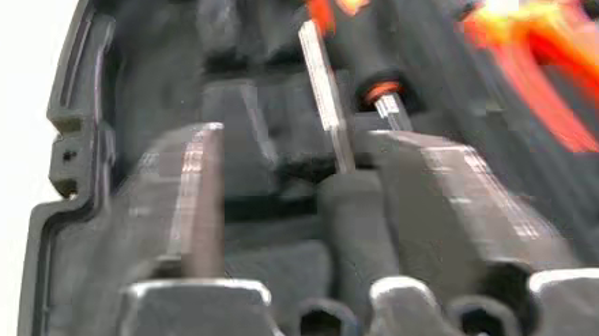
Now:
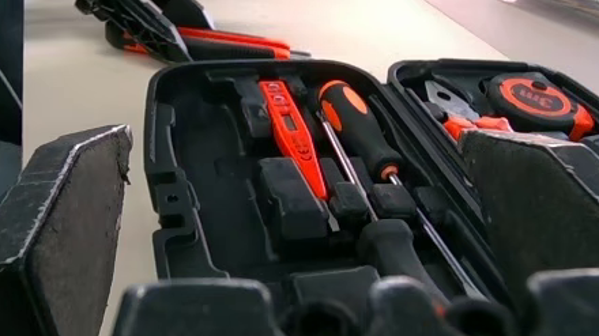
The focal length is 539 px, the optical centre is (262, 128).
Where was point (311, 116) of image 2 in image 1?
[291, 15]
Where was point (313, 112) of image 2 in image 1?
[296, 8]
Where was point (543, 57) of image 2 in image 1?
out of view
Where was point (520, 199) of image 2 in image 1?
on the gripper
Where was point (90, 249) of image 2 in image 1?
on the gripper
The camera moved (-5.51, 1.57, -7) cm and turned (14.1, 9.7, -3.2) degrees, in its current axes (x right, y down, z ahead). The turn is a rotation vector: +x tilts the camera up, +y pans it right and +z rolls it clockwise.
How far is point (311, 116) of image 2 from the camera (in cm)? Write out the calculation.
In image 1: (291, 15)
Lens distortion: small
Corrected for the turn = (291, 15) rotated by (-14.1, -9.7, 3.2) degrees = (202, 149)
Shift in x = 202 - 311 = -109 px
Pixels from centre = 202 - 262 = -60 px
Depth = (focal length * move right - pixels from centre * move ahead) / shift = (539 * (-5.51) - (-60) * (-7)) / (-109) = (-2969.89 - 420) / (-109) = -3389.89 / (-109) = 31.1 cm
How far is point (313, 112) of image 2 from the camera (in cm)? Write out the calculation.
In image 1: (296, 8)
Lens distortion: small
Corrected for the turn = (296, 8) rotated by (-14.1, -9.7, 3.2) degrees = (207, 142)
Shift in x = 207 - 313 = -106 px
Pixels from centre = 207 - 262 = -55 px
Depth = (focal length * move right - pixels from centre * move ahead) / shift = (539 * (-5.51) - (-55) * (-7)) / (-106) = (-2969.89 - 385) / (-106) = -3354.89 / (-106) = 31.6 cm
